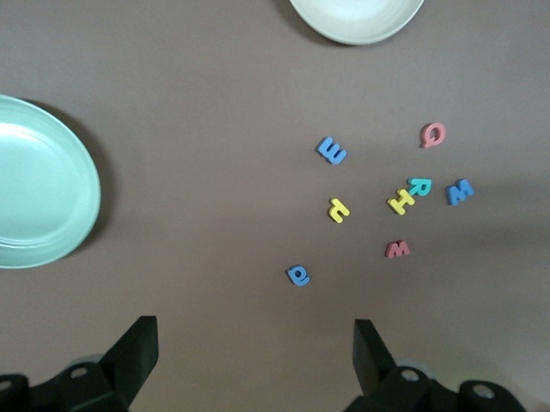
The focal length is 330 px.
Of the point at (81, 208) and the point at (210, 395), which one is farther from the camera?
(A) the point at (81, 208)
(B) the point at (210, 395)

(B) the point at (210, 395)

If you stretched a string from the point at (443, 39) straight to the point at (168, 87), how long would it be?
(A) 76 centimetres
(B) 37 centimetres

(B) 37 centimetres

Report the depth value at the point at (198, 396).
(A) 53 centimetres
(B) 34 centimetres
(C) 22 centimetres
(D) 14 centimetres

(A) 53 centimetres

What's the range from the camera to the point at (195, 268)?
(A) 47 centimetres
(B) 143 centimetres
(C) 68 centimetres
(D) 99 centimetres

(A) 47 centimetres

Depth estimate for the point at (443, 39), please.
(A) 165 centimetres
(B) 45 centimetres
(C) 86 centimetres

(B) 45 centimetres

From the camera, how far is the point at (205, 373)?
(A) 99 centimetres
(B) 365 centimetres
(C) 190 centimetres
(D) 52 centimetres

(D) 52 centimetres

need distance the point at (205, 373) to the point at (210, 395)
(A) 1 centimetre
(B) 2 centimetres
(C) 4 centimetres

(C) 4 centimetres

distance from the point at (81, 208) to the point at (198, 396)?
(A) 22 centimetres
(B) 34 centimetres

(B) 34 centimetres

